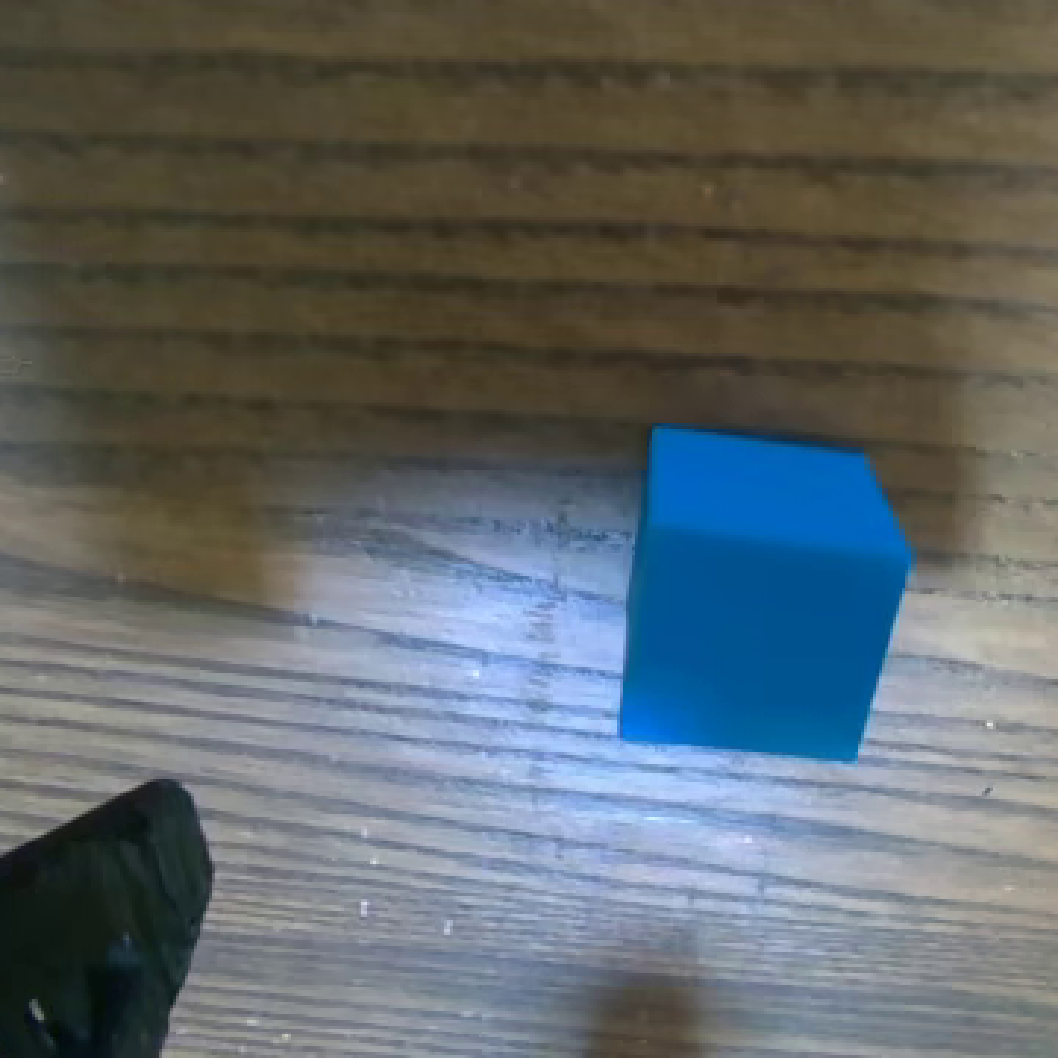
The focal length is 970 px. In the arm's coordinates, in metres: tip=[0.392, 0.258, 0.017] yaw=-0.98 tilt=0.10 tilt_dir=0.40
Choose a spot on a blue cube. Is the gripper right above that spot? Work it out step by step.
Blue cube: pixel (756, 589)
Going straight down, the gripper lands at: (667, 668)
Offset right in the picture ≈ 0.009 m
Offset up in the picture ≈ 0.025 m
Picture right, in the arm's axes = (cos(yaw), sin(yaw)) = (cos(-0.98), sin(-0.98)) = (0.557, -0.830)
Picture up, in the arm's axes = (-sin(yaw), cos(yaw)) = (0.830, 0.557)
Move = offset right × picture right + offset up × picture up = 0.009 × (0.557, -0.830) + 0.025 × (0.830, 0.557) = (0.026, 0.006) m
Target = tip + move = (0.392, 0.258) + (0.026, 0.006) = (0.418, 0.264) m
Distance to move = √(0.026² + 0.006²) = 0.027 m
Lined up (within 0.02 m)? 0.027 ≥ 0.02, so no
